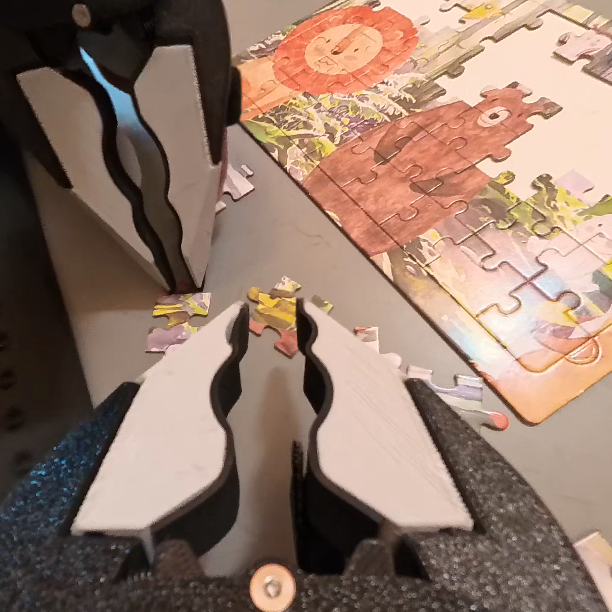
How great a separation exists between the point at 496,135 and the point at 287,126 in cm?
12.2

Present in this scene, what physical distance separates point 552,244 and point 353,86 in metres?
0.159

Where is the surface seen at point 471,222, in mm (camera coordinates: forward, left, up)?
(208, -83, 40)

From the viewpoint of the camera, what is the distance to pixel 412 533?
0.198ft

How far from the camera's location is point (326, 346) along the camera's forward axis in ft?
0.351

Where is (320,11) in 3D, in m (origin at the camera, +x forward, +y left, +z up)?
(0.312, -0.008, 0.215)

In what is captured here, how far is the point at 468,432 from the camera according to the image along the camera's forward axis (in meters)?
0.080

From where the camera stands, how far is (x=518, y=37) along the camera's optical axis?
0.271 meters

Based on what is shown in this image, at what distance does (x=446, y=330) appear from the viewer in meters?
0.181

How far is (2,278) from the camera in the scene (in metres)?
0.198

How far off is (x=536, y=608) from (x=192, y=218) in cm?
17.0

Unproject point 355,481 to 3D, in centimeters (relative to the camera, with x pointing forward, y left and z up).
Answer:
(6.8, -0.9, -3.3)

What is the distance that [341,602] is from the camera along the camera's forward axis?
0.047 metres

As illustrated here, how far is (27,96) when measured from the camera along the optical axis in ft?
0.473

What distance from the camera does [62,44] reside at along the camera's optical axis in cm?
14.2

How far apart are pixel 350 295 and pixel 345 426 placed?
12.1 cm
